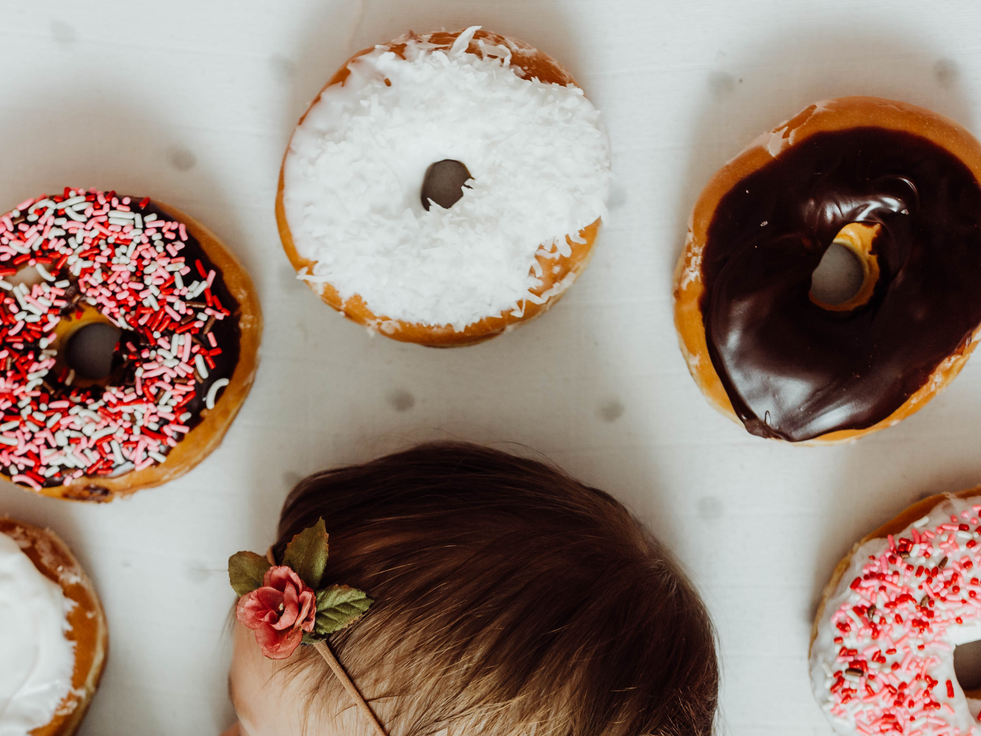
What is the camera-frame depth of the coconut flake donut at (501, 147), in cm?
45.6
